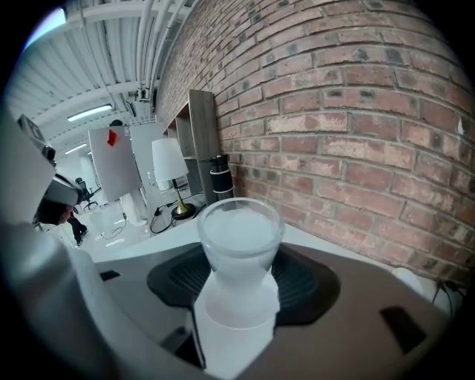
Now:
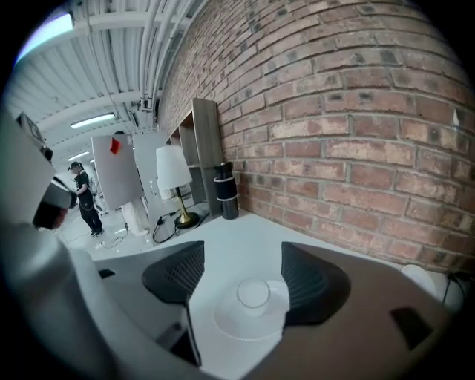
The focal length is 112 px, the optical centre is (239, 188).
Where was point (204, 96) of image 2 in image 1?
[201, 86]
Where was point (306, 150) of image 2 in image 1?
[302, 145]
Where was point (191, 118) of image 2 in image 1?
[187, 110]
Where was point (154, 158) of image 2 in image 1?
[151, 150]
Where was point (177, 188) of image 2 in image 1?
[174, 180]
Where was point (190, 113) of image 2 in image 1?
[186, 105]
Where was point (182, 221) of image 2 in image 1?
[179, 212]
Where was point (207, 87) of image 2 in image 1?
[204, 78]
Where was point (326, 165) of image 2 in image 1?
[322, 161]
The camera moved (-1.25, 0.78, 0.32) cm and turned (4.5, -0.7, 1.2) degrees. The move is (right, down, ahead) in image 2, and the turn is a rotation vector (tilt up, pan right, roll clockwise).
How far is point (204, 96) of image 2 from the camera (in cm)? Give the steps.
In image 1: (201, 86)
Lens distortion: too large to triangulate
Estimated depth ≈ 57.5 cm
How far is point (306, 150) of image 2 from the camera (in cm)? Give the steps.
In image 1: (302, 145)
Lens distortion: too large to triangulate
Estimated depth ≈ 28.5 cm
